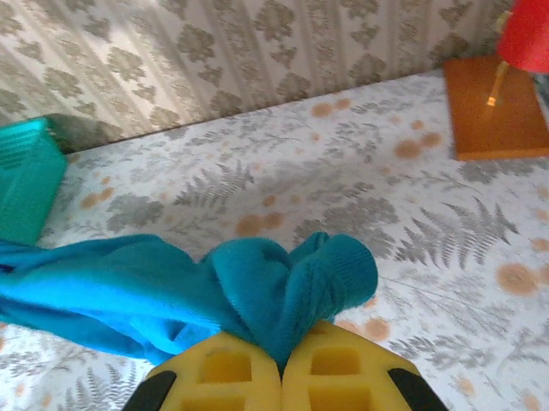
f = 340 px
The camera's distance to the point at <51, 157> comes out to 70.1 centimeters.
The Euclidean distance from the point at <528, 99> to the point at <329, 34> measures 32.4 centimeters.
The depth of the point at <362, 167> minus the depth of the point at <267, 281> comes out to 45.1 centimeters.
By my estimate, the point at <528, 99> is 49.7 centimeters from the camera.
The range from the camera to the point at <138, 54> is 58.8 centimeters.
